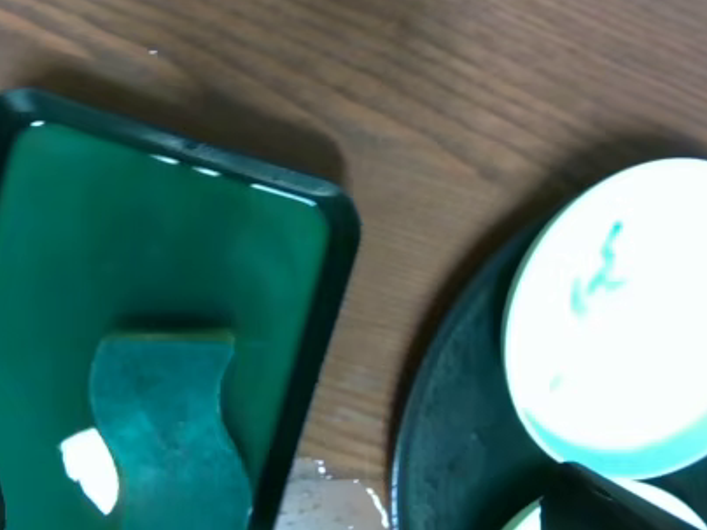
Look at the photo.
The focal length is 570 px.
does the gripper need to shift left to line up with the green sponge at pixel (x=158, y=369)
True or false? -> true
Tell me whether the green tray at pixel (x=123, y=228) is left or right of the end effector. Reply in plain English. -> I'm going with left.
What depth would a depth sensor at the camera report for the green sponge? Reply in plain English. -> It's roughly 11.1 inches from the lens.
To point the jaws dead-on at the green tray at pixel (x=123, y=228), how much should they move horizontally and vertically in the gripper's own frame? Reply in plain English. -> The in-plane displacement from the gripper axis to the green tray at pixel (x=123, y=228) amounts to 3.1 inches left and 1.2 inches down.
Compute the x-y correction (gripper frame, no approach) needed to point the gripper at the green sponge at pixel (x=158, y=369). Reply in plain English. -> It's 2.2 inches left and 3.5 inches down in the gripper's frame.
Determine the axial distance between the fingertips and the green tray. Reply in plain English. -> Around 8.5 inches forward.
